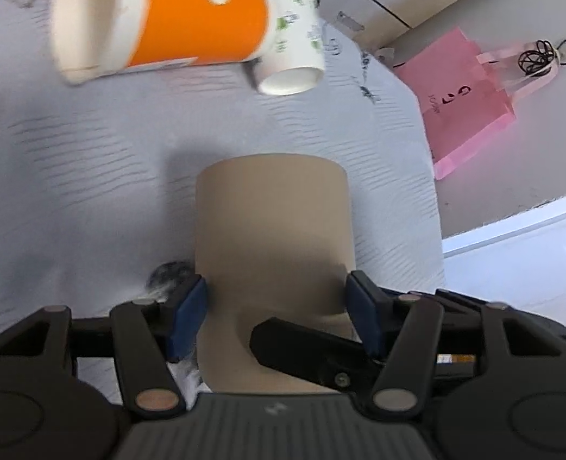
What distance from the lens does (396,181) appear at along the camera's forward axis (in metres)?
0.411

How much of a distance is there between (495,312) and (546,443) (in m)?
0.053

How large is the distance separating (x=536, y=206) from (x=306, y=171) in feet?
2.630

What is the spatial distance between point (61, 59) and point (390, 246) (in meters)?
0.309

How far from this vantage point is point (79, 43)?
0.191 metres

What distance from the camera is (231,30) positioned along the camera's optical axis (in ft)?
0.738

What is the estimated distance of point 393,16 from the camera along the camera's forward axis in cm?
105.8

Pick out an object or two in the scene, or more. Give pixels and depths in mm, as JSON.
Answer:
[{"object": "orange paper cup", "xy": [159, 11], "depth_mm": 172}, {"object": "small white leaf-print cup", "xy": [290, 37], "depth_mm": 267}, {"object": "beige cup marked MINISO", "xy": [274, 233], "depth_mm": 153}, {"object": "pink bag", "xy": [475, 97], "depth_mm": 840}]

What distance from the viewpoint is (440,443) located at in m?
0.052

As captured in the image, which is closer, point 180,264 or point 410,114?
point 180,264

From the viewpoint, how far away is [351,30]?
112.1 centimetres

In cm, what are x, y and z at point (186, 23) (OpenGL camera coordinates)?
(-5.2, 10.9, -19.1)

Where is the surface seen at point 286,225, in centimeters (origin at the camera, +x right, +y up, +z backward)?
(0.1, 0.2, -15.4)

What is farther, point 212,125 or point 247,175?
point 212,125

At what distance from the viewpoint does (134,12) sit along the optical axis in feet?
0.523

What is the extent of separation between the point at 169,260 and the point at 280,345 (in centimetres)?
10.1

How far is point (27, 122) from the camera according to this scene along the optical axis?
0.177 m
